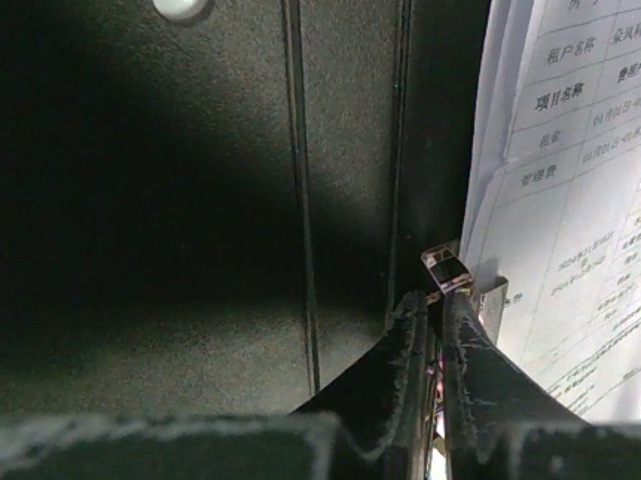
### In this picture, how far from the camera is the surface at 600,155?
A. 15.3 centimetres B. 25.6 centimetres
A

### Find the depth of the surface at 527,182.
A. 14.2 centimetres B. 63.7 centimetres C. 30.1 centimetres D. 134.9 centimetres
A

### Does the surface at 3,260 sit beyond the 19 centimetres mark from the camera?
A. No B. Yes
A

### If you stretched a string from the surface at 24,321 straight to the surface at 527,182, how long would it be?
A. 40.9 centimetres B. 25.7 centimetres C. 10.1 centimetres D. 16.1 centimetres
C

